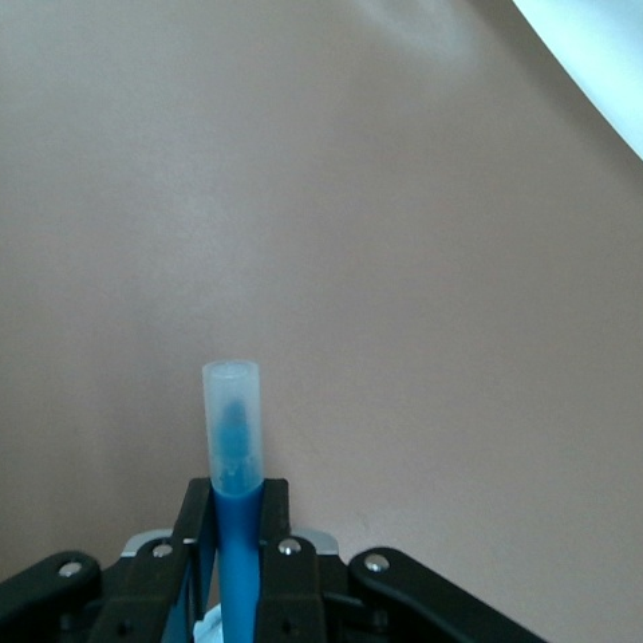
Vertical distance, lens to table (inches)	12
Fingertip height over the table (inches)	5
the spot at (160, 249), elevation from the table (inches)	0
